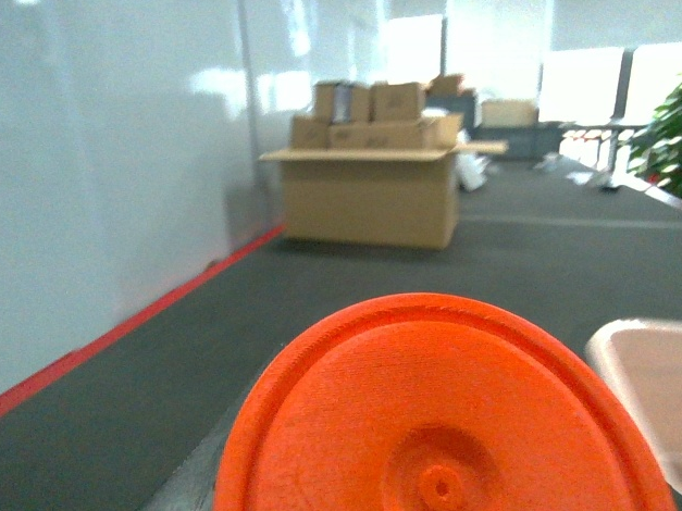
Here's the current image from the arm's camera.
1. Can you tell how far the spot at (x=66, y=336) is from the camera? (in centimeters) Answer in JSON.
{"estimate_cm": 71.9}
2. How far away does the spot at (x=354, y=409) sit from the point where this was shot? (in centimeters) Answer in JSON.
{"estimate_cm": 7.3}
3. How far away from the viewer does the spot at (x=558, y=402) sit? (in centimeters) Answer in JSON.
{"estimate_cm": 6.9}
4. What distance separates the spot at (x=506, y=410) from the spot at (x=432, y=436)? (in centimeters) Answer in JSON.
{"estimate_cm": 1.3}
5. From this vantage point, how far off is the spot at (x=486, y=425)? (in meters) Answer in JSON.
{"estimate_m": 0.070}
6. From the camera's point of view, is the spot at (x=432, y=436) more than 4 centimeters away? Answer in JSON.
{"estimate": true}
